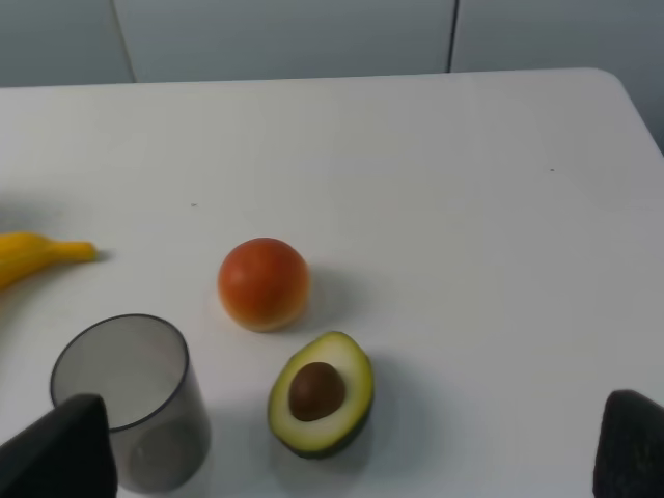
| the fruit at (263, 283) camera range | 41.8 cm |
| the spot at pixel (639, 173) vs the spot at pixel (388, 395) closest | The spot at pixel (388, 395) |
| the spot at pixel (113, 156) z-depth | 59.2 cm |
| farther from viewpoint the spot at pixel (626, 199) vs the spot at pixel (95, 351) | The spot at pixel (626, 199) |
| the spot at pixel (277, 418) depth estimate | 37.0 cm |
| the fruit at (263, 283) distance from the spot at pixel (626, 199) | 32.8 cm |
